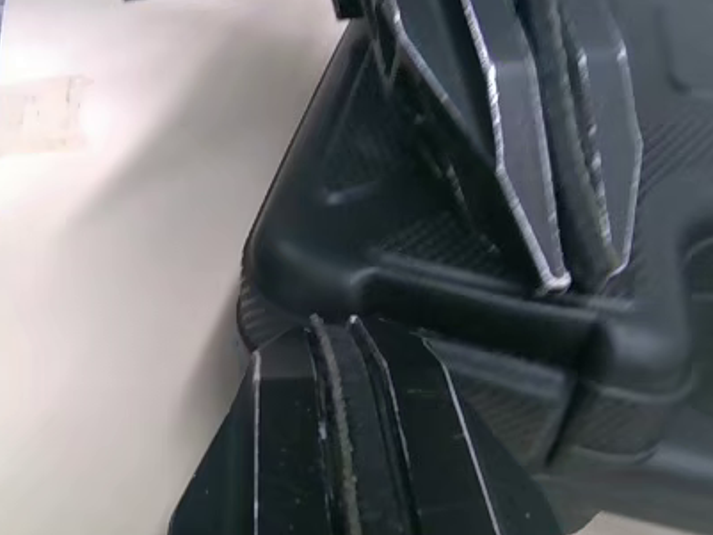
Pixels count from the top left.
Question: What's the distance from my viewpoint to the surface at (175, 199)? Give it in cm.
Answer: Looks like 17.7cm.

Question: If you measured straight from the surface at (550, 372) to the surface at (543, 438) with a ruler, what would you get? Give it in cm.
Answer: Best guess: 1.0cm.

Question: Between the surface at (582, 438) and the surface at (255, 473), which is at greater depth?
Answer: I'd go with the surface at (582, 438).

Question: Where along the depth axis is the surface at (52, 423), counting from the camera? Give it in cm.
Answer: 13.0cm.

